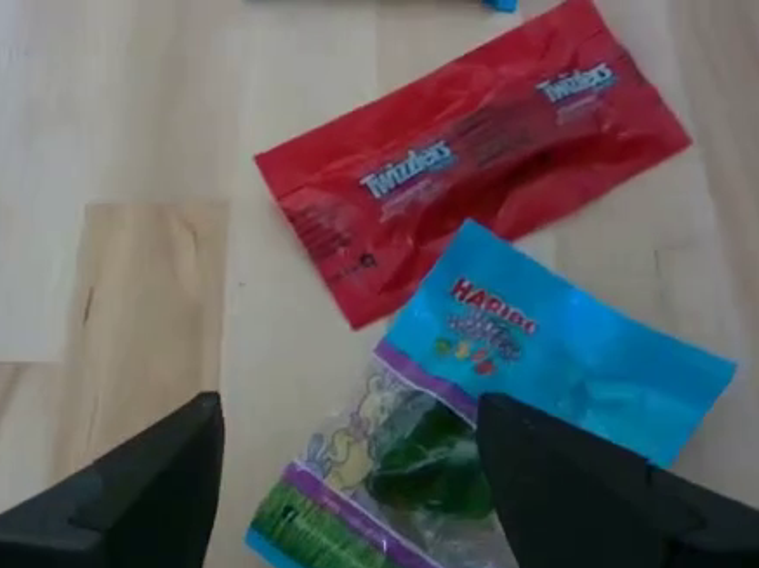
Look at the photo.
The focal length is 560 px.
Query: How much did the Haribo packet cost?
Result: The photo doesn't show a price, so I can't tell what it cost.
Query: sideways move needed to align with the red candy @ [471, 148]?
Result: right 36 mm
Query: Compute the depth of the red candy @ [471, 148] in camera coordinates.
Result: 153 mm
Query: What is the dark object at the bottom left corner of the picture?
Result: A black gripper finger
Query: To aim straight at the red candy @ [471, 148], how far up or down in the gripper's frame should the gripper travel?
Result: up 47 mm
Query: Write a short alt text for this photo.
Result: Two black gripper fingers reach toward packets of sweets lying on a light wooden surface.
